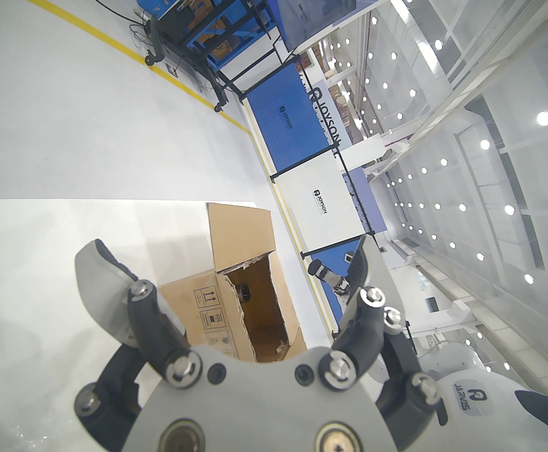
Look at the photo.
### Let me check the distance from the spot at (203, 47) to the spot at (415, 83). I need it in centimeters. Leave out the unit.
446

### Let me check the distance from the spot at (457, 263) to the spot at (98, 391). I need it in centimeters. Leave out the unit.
778

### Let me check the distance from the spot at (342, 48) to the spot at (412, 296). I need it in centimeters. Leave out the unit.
697

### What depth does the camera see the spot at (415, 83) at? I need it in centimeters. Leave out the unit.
408

